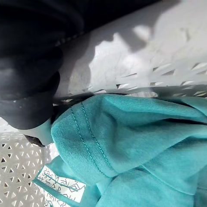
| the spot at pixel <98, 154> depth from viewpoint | 76 mm |
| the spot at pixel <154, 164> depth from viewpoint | 96 mm |
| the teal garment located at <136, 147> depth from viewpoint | 82 mm |
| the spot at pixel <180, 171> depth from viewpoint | 96 mm |
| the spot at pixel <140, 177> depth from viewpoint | 102 mm |
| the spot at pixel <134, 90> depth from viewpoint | 87 mm |
